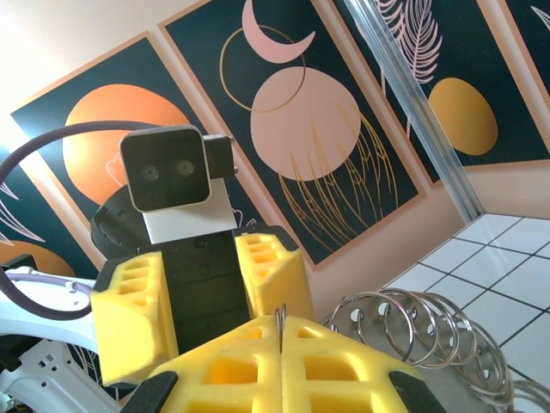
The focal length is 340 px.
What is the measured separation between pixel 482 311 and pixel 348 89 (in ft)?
1.717

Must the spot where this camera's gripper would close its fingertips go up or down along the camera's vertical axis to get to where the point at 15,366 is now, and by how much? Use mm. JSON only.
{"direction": "down", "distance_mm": 141}

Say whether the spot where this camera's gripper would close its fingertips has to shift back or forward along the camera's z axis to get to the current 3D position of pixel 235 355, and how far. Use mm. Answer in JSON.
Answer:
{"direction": "back", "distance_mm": 23}

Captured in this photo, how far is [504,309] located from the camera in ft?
1.659

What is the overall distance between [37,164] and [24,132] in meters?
0.065

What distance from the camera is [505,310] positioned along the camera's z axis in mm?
502

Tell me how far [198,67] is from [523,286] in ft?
2.351

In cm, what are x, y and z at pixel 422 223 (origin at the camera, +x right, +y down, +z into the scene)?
(35.9, 3.2, 82.4)

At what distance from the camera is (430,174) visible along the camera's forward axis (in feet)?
2.687

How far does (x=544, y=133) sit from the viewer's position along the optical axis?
568 millimetres

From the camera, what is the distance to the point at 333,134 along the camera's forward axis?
77.7 cm

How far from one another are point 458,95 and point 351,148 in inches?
9.33

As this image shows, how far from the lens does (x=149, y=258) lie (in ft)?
0.525

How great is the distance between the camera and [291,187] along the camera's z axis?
2.521 ft

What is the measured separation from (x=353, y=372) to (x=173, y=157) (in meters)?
0.146

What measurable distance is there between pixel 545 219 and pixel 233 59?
70.1 cm

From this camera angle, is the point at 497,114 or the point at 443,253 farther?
the point at 443,253

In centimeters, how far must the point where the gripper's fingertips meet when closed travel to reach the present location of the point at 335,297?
73.9

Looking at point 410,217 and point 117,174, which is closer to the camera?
point 117,174

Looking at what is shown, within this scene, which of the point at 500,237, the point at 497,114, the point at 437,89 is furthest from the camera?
the point at 437,89

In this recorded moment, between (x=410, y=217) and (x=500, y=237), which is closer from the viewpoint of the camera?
(x=500, y=237)

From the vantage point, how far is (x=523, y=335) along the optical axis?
1.467 feet

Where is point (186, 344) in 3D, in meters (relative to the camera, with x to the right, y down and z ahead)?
(-0.047, 0.071, 0.179)

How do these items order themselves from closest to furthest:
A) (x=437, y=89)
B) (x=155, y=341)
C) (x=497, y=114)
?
(x=155, y=341), (x=497, y=114), (x=437, y=89)

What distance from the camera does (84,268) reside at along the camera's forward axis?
70.1 cm

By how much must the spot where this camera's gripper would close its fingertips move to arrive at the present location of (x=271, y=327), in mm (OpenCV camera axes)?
(-3, -6, -11)

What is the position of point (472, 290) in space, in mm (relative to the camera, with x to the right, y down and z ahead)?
(341, 138, 581)
